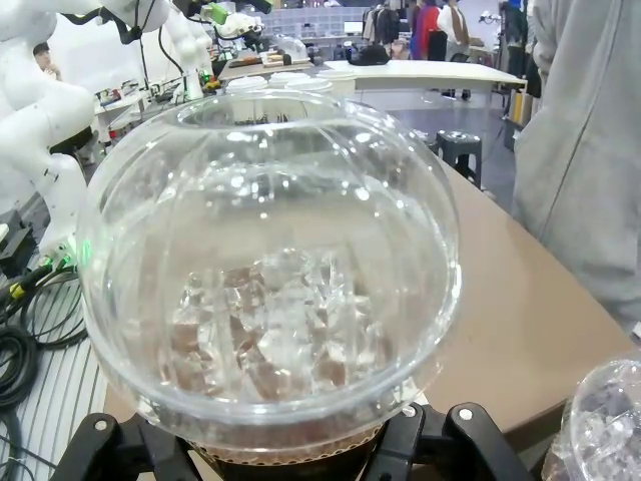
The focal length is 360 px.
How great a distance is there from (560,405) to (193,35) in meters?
2.57

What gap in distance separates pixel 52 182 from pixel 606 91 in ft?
3.21

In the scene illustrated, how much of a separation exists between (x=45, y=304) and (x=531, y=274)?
0.92 meters

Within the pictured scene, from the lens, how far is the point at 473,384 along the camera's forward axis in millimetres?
310

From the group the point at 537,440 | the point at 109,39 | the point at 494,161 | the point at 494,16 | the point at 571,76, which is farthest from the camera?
the point at 494,16

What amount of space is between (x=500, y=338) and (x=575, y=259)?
215 millimetres

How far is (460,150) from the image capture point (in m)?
2.18

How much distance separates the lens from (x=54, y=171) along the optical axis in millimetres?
602

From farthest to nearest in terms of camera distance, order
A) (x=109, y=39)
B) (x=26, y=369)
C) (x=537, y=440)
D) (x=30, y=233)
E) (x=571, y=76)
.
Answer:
(x=109, y=39), (x=30, y=233), (x=26, y=369), (x=571, y=76), (x=537, y=440)

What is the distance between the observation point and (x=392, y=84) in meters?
1.81

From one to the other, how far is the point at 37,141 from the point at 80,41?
5.944 feet

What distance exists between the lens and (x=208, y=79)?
8.011 ft

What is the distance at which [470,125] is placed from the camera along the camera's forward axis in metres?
3.74

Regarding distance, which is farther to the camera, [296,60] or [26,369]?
[296,60]

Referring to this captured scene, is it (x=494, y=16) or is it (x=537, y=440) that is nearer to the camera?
(x=537, y=440)

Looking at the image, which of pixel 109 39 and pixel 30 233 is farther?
pixel 109 39

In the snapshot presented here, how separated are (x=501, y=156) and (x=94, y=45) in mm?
3378

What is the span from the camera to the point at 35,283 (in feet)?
1.99

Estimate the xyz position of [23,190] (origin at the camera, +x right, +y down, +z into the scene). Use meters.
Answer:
(-2.836, -0.563, 2.602)

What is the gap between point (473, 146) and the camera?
2.18 m

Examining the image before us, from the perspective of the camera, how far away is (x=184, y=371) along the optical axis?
6.0 centimetres

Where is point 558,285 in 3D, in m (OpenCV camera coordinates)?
(0.313, 0.046, 0.406)

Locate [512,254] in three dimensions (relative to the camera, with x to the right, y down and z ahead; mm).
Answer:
(271, 6, 466)
